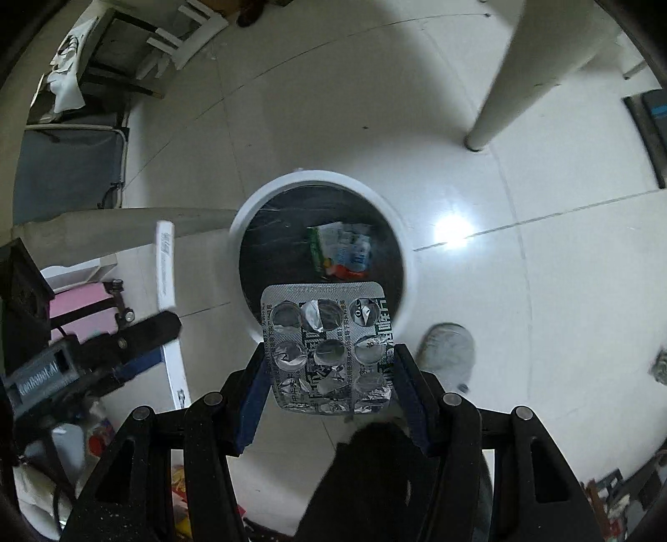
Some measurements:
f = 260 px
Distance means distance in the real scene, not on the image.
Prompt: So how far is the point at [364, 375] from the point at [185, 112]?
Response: 86.2 cm

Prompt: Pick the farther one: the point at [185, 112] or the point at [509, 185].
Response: The point at [185, 112]

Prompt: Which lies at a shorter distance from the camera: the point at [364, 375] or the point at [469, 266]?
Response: The point at [364, 375]

